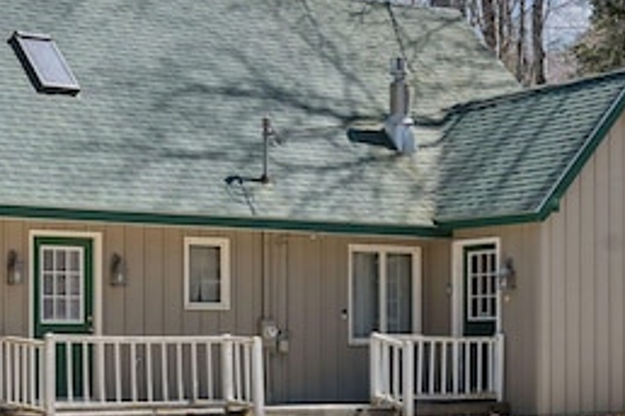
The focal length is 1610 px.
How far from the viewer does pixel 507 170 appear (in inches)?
752

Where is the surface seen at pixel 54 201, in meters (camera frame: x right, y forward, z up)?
(-2.65, 16.39, 0.06)

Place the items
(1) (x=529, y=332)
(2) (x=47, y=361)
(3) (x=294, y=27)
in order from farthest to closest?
(3) (x=294, y=27)
(1) (x=529, y=332)
(2) (x=47, y=361)

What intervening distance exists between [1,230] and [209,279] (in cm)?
265

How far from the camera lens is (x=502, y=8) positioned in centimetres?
3809

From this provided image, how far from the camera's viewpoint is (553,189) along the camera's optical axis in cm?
1790

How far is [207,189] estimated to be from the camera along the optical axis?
17.9 meters

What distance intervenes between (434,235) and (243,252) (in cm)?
242

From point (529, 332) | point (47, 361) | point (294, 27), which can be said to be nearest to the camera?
point (47, 361)

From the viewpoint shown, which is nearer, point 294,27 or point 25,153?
point 25,153

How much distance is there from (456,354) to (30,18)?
20.9ft

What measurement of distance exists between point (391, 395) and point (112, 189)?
3.79m

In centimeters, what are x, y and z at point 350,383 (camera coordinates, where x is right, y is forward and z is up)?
(43, 1902, -204)

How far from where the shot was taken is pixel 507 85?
76.2 feet

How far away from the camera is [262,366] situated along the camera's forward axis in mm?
17181

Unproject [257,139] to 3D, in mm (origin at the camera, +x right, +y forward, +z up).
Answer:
(-651, 19223, 825)

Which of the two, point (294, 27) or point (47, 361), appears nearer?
point (47, 361)

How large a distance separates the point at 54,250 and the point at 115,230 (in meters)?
0.72

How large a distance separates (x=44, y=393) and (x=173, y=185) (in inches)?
123

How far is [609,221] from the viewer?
18647mm

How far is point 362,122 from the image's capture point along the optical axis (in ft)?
68.2

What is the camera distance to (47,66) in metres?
18.4

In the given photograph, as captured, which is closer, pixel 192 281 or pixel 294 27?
pixel 192 281
